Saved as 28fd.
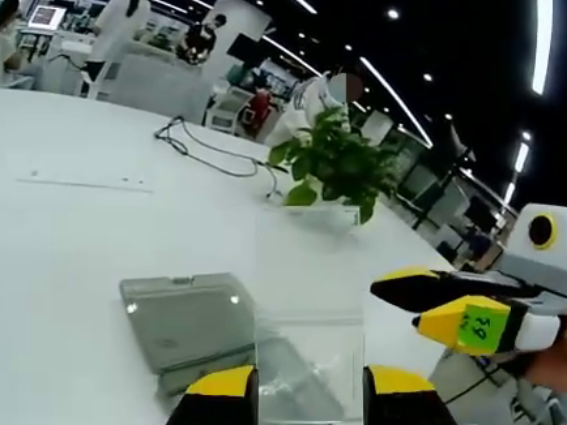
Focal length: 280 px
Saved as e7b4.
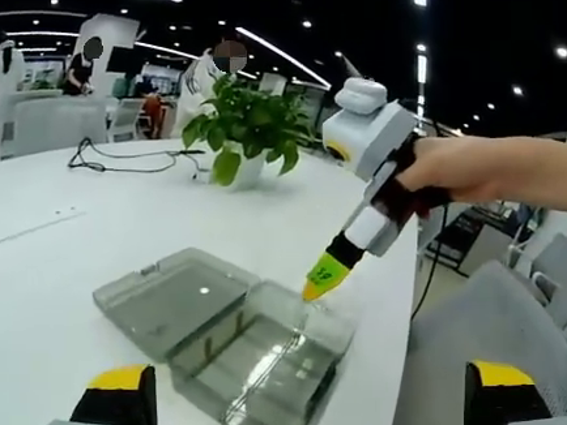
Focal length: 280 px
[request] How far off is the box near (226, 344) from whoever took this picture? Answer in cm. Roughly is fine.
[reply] 25 cm
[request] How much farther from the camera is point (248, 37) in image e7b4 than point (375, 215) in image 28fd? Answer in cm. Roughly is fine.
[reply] 314 cm
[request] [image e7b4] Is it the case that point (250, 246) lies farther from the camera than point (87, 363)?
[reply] yes
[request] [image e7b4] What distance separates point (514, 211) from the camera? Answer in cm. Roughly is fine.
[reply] 247 cm
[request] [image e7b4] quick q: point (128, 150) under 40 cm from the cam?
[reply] no
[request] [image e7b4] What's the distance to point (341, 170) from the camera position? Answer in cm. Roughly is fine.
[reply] 169 cm
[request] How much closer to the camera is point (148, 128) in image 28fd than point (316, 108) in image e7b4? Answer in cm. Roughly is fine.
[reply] 447 cm
